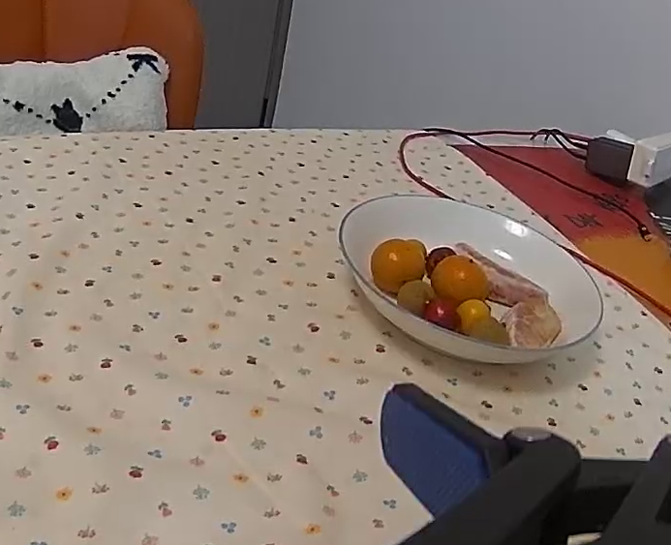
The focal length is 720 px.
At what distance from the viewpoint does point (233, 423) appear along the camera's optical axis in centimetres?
38.6

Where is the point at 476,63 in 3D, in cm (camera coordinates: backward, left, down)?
(-149.3, -31.9, -43.8)

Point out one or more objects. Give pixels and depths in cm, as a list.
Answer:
- white bowl [504, 232]: 60.5 cm
- flower-print tablecloth [70, 272]: 47.0 cm
- orange chair [50, 11]: 99.9 cm
- white cushion [12, 98]: 87.9 cm

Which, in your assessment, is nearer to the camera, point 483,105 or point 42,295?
point 42,295

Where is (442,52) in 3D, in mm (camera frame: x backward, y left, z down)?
(-1589, -258, -491)

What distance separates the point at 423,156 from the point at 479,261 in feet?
0.92

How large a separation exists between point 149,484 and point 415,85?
1492 mm

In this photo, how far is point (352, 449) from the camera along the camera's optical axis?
38.9cm

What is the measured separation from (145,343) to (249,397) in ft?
0.25

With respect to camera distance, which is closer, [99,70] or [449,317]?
[449,317]

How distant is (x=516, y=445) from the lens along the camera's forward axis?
0.351ft

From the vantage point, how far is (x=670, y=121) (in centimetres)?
110.0

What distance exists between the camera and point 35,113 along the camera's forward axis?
90.4 centimetres

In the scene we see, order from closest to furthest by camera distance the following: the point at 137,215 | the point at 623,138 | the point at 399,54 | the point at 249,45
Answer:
the point at 137,215 < the point at 623,138 < the point at 399,54 < the point at 249,45

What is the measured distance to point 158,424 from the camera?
0.37 metres

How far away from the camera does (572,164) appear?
915 millimetres

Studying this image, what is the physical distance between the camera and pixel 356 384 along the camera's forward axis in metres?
0.44

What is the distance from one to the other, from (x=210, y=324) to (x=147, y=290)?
53 millimetres
